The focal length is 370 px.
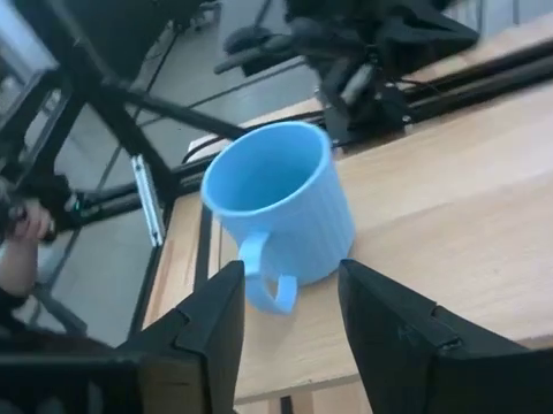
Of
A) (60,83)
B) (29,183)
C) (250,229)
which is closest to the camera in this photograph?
(250,229)

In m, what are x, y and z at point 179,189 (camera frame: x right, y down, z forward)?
(-0.178, -0.033, 0.676)

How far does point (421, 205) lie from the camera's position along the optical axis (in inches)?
11.05

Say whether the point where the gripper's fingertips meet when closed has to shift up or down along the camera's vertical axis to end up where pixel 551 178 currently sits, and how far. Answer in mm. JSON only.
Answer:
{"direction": "up", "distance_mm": 38}

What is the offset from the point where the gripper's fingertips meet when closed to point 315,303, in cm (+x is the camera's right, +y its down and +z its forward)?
(2.1, 4.6, 14.7)

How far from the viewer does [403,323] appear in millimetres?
70

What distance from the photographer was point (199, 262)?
53.8cm

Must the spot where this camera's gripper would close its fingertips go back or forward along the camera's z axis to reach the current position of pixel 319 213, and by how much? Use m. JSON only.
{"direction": "forward", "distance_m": 0.119}

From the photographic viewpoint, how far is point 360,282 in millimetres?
90

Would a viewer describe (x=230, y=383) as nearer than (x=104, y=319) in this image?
Yes

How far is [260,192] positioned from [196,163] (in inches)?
16.77

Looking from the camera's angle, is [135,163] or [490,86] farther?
[135,163]

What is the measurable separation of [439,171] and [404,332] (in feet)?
0.828

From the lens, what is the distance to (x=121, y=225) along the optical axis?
27.03 inches

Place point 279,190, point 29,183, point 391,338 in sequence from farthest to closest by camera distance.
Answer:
1. point 29,183
2. point 279,190
3. point 391,338

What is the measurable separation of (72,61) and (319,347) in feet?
1.596

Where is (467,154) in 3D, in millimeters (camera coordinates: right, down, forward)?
(147, -41, 297)

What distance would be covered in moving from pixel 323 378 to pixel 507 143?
0.221 m

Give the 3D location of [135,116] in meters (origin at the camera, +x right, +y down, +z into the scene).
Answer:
(-0.216, -0.138, 0.561)

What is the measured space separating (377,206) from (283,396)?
0.153 meters

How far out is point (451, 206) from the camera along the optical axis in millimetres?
270

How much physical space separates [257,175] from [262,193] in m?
0.015

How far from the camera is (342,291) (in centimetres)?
10.5

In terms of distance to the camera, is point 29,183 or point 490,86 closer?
point 490,86

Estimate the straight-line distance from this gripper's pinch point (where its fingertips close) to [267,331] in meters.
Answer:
0.160

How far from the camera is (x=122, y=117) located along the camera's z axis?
554 mm

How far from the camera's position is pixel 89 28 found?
50.0 cm
